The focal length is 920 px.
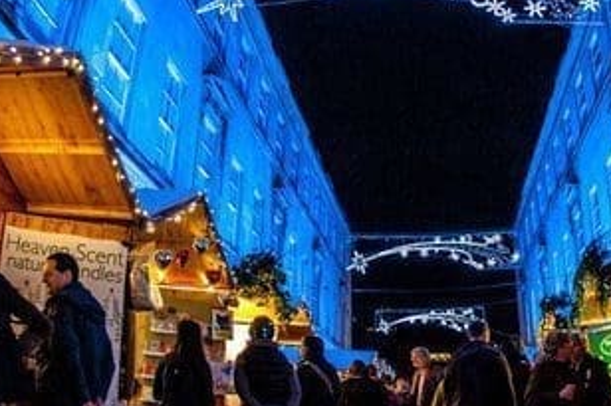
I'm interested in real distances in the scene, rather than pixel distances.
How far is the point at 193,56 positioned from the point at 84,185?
1474 centimetres

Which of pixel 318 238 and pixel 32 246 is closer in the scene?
pixel 32 246

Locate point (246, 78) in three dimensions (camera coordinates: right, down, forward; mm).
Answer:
(-1854, -4041, 29695)

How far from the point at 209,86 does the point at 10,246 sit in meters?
15.8

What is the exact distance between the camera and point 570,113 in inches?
1269

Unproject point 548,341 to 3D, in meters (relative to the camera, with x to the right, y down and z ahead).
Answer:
(2.53, 1.44, 9.55)

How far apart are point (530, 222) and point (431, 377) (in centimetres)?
3411

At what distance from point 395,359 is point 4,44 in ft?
187

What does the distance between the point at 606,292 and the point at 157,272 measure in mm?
8489

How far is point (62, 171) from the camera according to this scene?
952cm

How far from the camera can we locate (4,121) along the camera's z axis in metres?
8.95

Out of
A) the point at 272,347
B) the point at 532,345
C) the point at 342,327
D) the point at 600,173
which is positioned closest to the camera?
the point at 272,347

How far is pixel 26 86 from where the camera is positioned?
8387 mm

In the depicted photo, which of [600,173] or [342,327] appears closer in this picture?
[600,173]

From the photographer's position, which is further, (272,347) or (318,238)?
(318,238)

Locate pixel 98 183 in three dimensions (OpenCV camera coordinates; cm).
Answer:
(-207, -22, 957)

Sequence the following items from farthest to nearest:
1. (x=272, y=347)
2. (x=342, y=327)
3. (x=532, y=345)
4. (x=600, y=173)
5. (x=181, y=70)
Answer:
(x=342, y=327) > (x=532, y=345) > (x=600, y=173) > (x=181, y=70) > (x=272, y=347)

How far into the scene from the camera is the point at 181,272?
14387mm

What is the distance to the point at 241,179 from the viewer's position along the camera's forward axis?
29.1 m

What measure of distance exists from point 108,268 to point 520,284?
1727 inches

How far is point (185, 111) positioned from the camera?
23230 millimetres

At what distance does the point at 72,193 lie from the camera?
9817 millimetres

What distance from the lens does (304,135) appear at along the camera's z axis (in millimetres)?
42198
